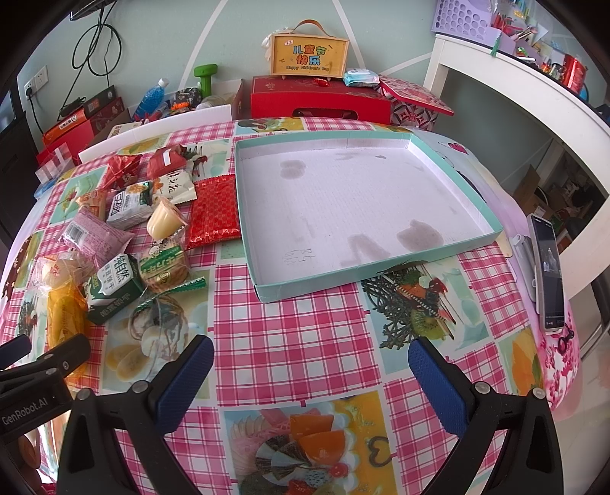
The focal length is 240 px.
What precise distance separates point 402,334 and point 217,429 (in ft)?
0.542

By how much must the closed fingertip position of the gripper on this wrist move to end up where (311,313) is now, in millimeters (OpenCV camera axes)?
(1, 0, 60)

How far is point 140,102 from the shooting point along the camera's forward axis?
42.3 centimetres

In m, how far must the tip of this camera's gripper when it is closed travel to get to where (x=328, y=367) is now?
0.054

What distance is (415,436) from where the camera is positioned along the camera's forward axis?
0.134 m

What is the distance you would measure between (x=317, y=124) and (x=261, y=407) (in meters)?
0.419

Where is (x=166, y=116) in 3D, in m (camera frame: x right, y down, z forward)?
(-0.370, -0.395, 0.430)

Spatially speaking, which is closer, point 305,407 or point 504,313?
point 305,407

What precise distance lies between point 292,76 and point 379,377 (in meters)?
0.726

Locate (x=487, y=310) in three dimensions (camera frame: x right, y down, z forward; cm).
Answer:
(18.6, 4.4, 19.0)

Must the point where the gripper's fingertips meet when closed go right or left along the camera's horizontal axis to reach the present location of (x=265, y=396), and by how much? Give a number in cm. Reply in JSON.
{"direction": "left", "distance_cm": 3.3}

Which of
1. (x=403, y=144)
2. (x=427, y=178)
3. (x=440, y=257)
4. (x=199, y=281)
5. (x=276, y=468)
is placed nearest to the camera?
(x=276, y=468)

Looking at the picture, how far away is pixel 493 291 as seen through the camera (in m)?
0.203

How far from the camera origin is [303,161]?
11.78 inches

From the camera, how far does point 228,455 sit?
0.121 m

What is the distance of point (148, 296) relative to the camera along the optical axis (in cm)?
18.2

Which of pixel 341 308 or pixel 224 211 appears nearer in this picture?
pixel 341 308

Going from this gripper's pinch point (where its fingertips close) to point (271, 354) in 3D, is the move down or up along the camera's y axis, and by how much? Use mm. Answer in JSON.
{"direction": "down", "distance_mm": 29}

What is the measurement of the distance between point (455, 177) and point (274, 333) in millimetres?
319

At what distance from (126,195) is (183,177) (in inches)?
3.23

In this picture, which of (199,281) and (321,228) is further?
(321,228)

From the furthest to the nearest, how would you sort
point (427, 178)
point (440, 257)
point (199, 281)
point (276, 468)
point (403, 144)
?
point (403, 144) → point (427, 178) → point (440, 257) → point (199, 281) → point (276, 468)

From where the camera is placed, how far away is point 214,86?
51.0cm

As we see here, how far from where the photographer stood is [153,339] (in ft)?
0.530

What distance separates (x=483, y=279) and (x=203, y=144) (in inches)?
17.35

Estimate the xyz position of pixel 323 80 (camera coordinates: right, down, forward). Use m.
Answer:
(0.035, -0.463, 0.440)

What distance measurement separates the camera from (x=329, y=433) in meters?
0.137
